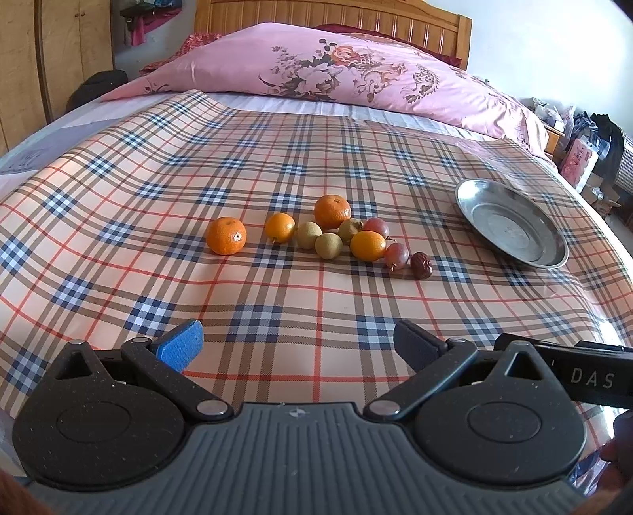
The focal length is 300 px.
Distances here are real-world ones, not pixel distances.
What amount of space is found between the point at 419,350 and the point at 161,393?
9.3cm

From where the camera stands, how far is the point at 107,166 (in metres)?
0.361

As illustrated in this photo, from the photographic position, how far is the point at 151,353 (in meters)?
0.082

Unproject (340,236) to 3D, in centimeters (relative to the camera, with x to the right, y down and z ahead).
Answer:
(4.3, -1.5, 32.1)

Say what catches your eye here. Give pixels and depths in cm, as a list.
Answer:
- plaid cloth [277,308]: 23.7 cm
- bigger mandarin [332,211]: 32.8 cm
- wrinkly dark red date [421,265]: 28.2 cm

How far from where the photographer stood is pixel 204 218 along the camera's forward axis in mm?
346

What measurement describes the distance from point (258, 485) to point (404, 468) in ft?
0.086

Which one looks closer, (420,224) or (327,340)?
(327,340)

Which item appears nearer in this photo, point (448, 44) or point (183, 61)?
point (183, 61)

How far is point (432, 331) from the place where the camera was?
219 millimetres

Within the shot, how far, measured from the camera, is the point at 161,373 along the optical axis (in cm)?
7.2

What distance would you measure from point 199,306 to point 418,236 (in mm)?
259

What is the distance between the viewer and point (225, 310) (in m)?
0.237

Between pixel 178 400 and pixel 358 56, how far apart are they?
1.002 meters

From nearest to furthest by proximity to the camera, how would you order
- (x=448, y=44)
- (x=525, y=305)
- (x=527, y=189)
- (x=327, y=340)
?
1. (x=327, y=340)
2. (x=525, y=305)
3. (x=527, y=189)
4. (x=448, y=44)

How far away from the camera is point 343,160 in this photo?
1.589 ft

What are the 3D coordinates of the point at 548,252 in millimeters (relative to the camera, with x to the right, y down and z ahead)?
(377, 4, 330)

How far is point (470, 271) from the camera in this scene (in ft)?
0.985
